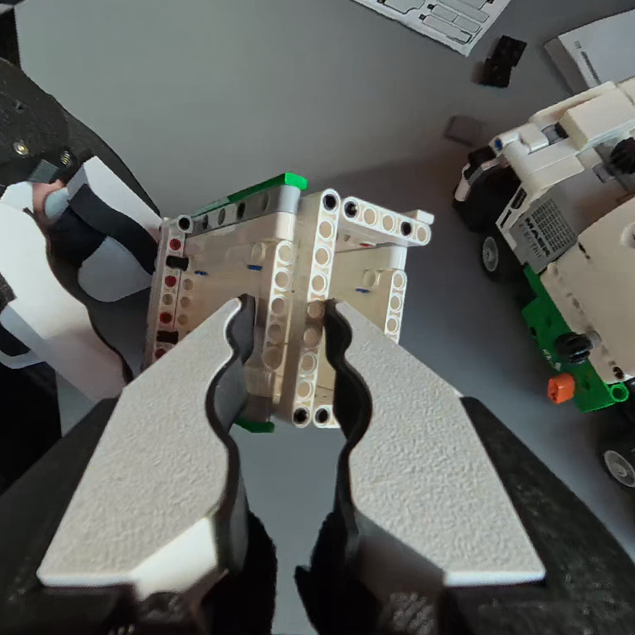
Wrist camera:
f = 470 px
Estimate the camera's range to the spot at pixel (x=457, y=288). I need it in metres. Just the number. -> 0.264
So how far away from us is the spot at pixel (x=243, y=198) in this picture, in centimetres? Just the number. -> 16.4
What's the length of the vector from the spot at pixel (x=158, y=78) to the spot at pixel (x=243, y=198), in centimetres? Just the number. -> 20.3
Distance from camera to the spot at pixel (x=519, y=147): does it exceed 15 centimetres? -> Yes
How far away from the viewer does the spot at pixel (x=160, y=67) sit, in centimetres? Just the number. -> 31.6
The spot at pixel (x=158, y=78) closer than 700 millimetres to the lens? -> Yes
